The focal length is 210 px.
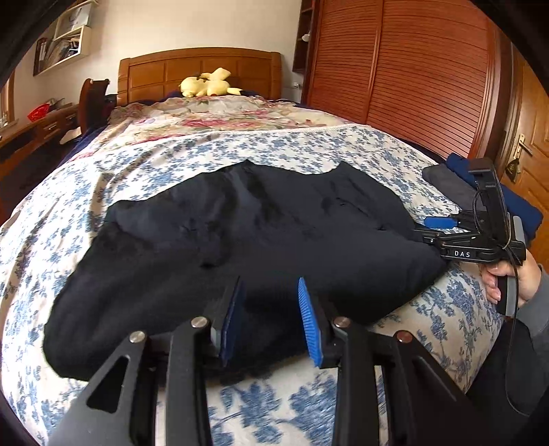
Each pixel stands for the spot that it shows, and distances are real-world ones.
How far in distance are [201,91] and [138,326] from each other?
1.651 meters

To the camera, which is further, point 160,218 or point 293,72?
point 293,72

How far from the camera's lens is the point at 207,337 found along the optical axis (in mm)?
71

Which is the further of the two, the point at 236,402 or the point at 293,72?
the point at 293,72

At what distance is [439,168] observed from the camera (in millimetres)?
439

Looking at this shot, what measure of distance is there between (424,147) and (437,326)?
2.763 ft

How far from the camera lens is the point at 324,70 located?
4.074 ft

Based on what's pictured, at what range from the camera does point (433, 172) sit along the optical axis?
1.504 feet

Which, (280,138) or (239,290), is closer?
(239,290)

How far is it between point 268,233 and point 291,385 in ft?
0.499

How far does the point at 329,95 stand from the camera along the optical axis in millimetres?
1282

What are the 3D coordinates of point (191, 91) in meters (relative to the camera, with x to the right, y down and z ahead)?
(-0.595, -1.011, 1.235)

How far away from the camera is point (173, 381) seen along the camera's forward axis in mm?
45

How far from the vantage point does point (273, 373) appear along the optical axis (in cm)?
13.2

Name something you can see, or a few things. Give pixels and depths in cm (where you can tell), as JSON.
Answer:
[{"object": "black garment", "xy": [260, 233], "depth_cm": 22.5}, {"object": "slatted wardrobe", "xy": [411, 69]}, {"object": "wooden headboard", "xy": [199, 71], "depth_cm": 131.7}, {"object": "yellow plush toy", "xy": [209, 87], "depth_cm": 129.1}]

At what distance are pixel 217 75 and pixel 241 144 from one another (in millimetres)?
1255

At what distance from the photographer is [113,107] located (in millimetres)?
1013

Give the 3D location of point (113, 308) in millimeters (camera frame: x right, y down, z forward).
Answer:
(-114, 58, 111)
